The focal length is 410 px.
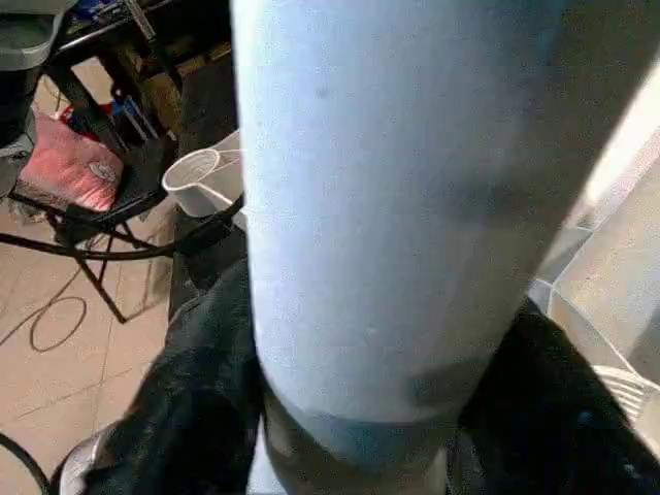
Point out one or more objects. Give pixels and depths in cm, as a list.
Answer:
- leg [382, 205]: 4.6 cm

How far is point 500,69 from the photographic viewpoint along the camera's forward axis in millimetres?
37

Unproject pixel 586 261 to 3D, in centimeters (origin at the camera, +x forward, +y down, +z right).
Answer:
(21.4, 0.6, 13.4)

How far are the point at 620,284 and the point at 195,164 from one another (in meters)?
0.304

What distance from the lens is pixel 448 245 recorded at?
0.158ft

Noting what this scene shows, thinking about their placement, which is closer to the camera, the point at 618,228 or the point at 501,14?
the point at 501,14

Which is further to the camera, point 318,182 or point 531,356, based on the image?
point 531,356

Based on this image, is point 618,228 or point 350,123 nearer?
point 350,123

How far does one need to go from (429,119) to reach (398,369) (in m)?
0.037

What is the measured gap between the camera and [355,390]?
0.063 meters

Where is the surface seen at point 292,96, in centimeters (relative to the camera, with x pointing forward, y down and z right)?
(4.3, -1.6, -0.4)

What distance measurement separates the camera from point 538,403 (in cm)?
6.3

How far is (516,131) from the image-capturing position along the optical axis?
0.041m

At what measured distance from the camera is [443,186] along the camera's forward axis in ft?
0.144

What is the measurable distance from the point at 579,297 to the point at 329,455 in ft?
0.587

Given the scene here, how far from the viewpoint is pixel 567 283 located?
8.20 inches

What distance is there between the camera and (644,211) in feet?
0.737
